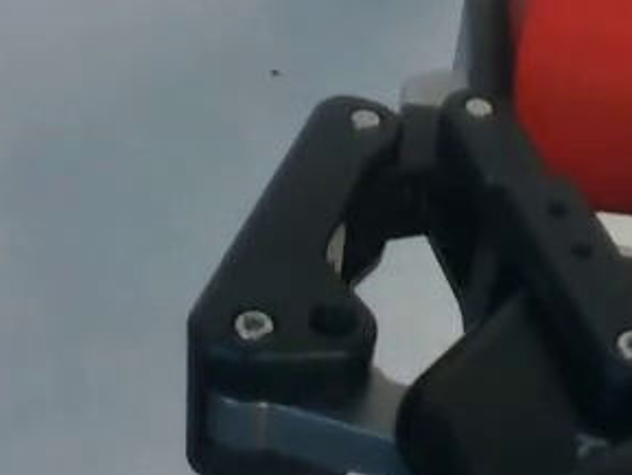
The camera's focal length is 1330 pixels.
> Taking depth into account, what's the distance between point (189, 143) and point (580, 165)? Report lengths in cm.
20.8 centimeters
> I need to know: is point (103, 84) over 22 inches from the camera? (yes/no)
no
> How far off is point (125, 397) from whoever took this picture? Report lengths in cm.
45.8 centimeters
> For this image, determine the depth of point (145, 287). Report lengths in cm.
43.0 centimeters
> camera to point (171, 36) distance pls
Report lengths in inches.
14.9 inches
